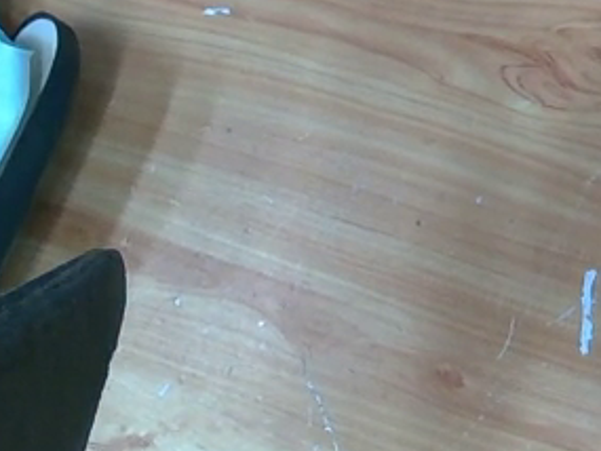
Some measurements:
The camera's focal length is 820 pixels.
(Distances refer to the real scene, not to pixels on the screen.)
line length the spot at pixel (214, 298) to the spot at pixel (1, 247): 69 millimetres
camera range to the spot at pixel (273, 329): 274 millimetres
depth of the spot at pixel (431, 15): 260 millimetres
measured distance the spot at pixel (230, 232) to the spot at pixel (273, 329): 35 millimetres
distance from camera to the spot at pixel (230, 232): 278 millimetres
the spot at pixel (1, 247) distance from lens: 275 millimetres
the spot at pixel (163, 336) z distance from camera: 284 millimetres
